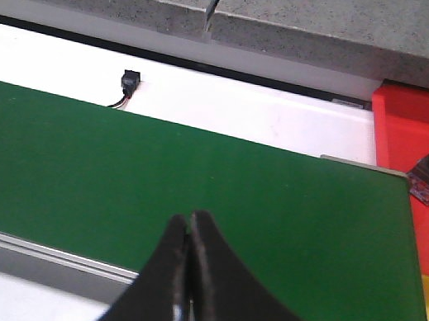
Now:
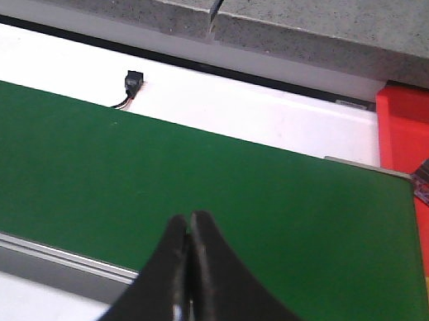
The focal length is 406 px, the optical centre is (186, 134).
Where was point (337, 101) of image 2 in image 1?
[334, 100]
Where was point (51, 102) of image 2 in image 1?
[47, 102]
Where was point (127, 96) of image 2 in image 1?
[124, 95]
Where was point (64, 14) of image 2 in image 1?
[61, 13]
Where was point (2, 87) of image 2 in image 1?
out of view
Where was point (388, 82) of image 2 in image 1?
[384, 81]
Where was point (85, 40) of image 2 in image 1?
[83, 40]
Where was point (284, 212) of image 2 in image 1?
[281, 211]
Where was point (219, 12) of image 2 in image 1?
[216, 12]
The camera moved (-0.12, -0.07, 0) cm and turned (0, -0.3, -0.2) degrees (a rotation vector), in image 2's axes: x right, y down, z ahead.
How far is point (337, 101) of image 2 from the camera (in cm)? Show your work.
Match in image 1: (334, 100)
Lens distortion: small
Without the rotation = (334, 100) rotated by (0, 0.3, 0.2) degrees = (337, 100)
Shift in y = 100 - 101 = -1 px, too small to triangulate
Depth by eye: about 52.7 cm
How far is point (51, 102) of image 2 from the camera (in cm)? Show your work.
Match in image 1: (47, 102)
Lens distortion: small
Without the rotation = (47, 102) rotated by (0, 0.3, 0.2) degrees = (49, 102)
Shift in x = 49 - 51 = -2 px, too small to triangulate
Depth by eye: about 38.6 cm
